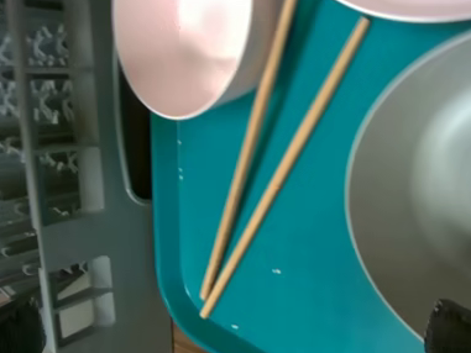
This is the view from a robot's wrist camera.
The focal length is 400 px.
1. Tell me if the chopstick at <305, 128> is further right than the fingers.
yes
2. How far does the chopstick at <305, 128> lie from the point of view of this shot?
8.7 inches
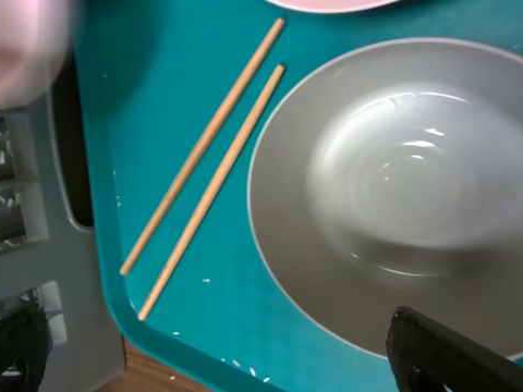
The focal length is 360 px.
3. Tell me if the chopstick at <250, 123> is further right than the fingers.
yes
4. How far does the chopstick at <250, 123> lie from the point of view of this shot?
8.2 inches
